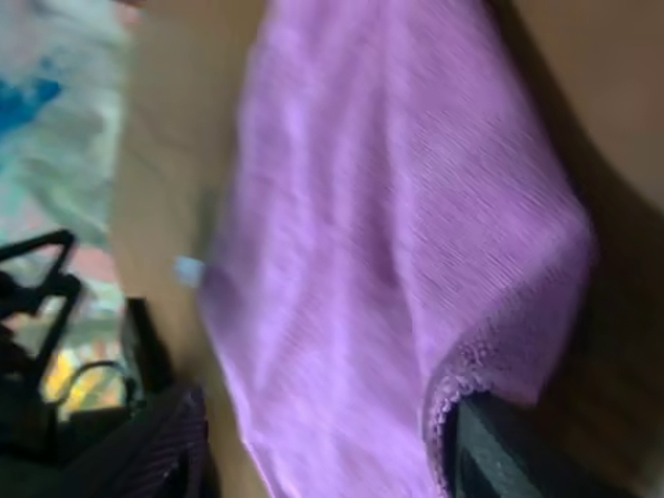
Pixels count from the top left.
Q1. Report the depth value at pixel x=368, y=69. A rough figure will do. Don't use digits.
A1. Nineteen centimetres.

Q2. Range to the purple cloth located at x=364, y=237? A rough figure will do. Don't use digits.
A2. Nineteen centimetres.

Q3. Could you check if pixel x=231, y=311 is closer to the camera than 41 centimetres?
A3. Yes.

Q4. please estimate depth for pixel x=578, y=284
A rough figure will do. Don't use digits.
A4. Twelve centimetres.

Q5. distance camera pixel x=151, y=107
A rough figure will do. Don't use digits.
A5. Fifty-seven centimetres.

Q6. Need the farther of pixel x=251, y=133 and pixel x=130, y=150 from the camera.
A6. Pixel x=130, y=150.

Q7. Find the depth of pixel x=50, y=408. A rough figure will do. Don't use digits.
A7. Thirty-four centimetres.

